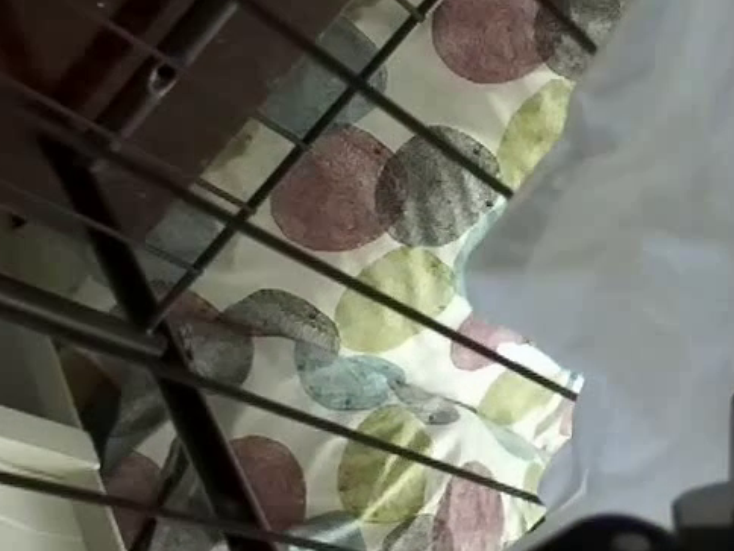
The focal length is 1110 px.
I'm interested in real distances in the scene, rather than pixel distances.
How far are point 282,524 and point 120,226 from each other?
2.282 feet

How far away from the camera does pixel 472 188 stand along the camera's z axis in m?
1.18

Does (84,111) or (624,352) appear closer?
(624,352)

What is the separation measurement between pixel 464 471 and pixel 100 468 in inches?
14.91

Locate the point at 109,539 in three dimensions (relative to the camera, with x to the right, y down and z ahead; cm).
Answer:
(-22.6, 24.0, 106.0)

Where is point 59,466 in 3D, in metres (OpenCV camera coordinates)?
(-0.271, 0.174, 1.074)

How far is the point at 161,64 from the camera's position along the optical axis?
0.50 m

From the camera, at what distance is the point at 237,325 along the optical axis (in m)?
1.17

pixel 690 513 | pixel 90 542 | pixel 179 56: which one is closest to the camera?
pixel 690 513

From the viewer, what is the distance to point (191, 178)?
0.55m

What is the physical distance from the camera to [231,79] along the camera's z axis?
0.52 metres

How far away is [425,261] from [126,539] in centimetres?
40.6

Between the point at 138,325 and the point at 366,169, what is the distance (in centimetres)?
71.3

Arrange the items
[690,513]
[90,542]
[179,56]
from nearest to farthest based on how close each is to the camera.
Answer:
[690,513]
[179,56]
[90,542]

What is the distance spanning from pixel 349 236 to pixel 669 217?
993mm

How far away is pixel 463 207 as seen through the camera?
118.6 centimetres

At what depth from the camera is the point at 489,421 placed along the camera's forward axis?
1.40 metres

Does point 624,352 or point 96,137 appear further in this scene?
point 96,137

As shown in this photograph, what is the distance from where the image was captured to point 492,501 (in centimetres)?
129.4

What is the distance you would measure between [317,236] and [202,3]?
2.134 feet

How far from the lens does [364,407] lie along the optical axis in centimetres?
122.5

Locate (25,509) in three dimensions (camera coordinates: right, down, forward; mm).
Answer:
(-282, 199, 1007)

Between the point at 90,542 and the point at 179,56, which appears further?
the point at 90,542
